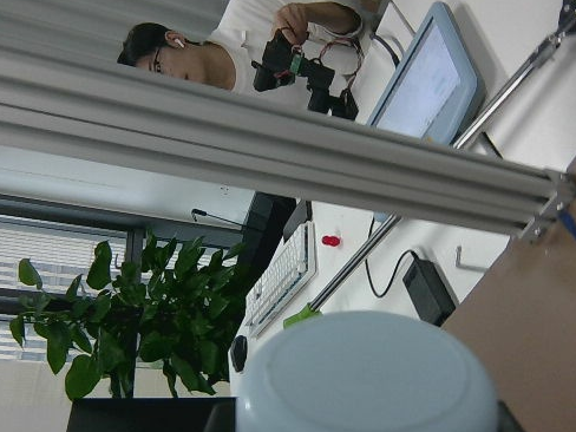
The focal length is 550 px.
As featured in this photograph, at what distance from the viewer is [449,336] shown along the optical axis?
5.22 inches

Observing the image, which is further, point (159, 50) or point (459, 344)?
point (159, 50)

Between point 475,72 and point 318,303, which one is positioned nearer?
point 475,72

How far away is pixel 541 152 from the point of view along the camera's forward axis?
2.047 ft

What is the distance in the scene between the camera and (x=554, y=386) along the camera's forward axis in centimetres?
46.3

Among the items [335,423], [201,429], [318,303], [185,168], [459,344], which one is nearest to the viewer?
[335,423]

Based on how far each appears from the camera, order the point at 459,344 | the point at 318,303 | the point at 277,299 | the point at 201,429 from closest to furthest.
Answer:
the point at 459,344
the point at 318,303
the point at 201,429
the point at 277,299

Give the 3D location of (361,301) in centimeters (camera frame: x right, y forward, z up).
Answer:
(13.2, 97.7, -15.4)

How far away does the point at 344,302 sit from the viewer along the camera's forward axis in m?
1.04

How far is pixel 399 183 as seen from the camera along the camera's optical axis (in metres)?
0.43

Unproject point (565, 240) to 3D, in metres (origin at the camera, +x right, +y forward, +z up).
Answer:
(0.245, 0.472, -0.021)

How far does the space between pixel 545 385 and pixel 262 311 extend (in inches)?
38.71

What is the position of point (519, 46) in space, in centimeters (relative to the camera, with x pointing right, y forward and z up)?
(29.4, 68.7, 21.5)

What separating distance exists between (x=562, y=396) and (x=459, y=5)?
606 millimetres

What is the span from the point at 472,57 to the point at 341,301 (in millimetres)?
507

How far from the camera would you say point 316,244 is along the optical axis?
47.66 inches

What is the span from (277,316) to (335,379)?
1.29 m

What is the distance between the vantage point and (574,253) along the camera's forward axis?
0.46 metres

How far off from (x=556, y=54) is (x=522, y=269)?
0.28 metres

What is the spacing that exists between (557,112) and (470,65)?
153 millimetres

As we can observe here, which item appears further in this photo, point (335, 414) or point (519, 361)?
point (519, 361)

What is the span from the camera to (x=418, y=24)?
3.094ft

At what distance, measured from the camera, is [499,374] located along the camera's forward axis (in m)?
0.53
